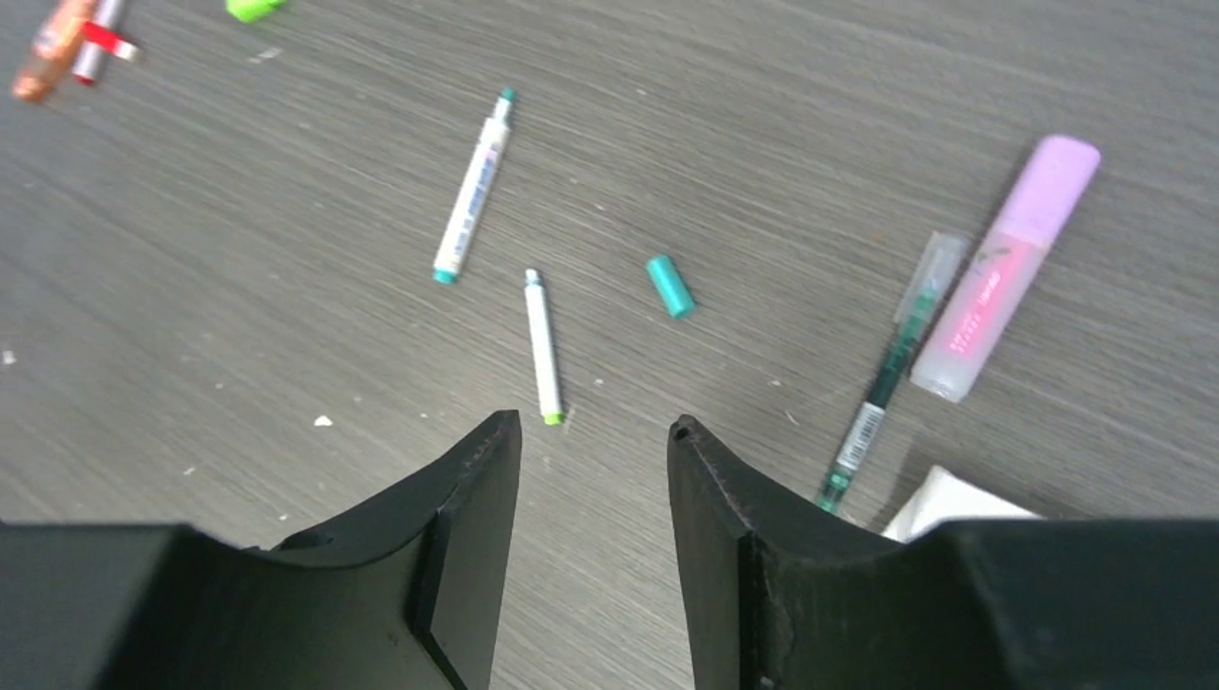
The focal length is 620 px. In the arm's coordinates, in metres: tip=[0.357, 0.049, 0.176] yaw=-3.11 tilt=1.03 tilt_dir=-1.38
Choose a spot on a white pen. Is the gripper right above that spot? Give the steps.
White pen: at (493, 140)
Going straight down, the gripper lands at: (678, 431)
Gap right in the image ~ -0.097 m
Gap up in the image ~ 0.157 m
Image right, in the arm's axes = (cos(yaw), sin(yaw)) = (cos(-3.11), sin(-3.11)) = (-1.000, -0.032)
Image up, in the arm's axes = (-sin(yaw), cos(yaw)) = (0.032, -1.000)
Move = gap right * image right + gap up * image up = -0.097 * (-1.000, -0.032) + 0.157 * (0.032, -1.000) = (0.102, -0.154) m
Target = tip + move = (0.357, 0.049) + (0.102, -0.154) = (0.459, -0.105) m
Distance to move = sqrt(0.102**2 + (-0.154)**2) = 0.185 m
Lined up (within 0.02 m)? 0.185 >= 0.02, so no
